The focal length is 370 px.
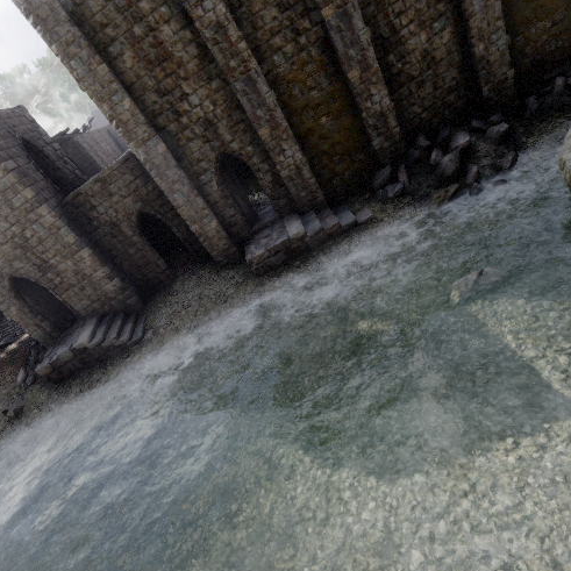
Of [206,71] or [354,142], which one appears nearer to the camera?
[206,71]

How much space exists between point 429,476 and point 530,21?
18298 mm

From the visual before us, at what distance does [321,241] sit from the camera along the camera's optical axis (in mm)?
17213

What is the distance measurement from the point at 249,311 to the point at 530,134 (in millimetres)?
13971

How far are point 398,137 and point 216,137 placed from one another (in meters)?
8.13

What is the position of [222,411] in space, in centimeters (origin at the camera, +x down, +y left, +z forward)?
(451, 226, 1294)

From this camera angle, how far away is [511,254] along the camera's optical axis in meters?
12.5

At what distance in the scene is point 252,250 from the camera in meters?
17.8

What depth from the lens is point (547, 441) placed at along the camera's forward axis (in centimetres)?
782

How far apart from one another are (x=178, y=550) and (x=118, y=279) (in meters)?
13.2

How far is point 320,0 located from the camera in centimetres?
1465

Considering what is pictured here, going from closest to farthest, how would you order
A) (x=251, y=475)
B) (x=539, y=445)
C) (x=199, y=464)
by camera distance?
1. (x=539, y=445)
2. (x=251, y=475)
3. (x=199, y=464)

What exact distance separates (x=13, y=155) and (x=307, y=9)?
45.8 feet

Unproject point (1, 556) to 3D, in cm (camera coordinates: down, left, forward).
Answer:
(967, 1012, 1233)

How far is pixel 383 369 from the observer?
11255 mm

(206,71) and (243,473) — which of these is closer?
(243,473)

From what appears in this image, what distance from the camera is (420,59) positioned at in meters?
16.4

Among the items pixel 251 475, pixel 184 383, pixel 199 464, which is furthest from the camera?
pixel 184 383

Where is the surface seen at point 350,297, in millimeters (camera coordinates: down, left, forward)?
(495, -2480, 14404)

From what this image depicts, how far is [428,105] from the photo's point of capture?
56.8 feet

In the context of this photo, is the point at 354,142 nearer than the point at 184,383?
No

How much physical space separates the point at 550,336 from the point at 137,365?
51.7 feet

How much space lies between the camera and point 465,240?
14017 millimetres
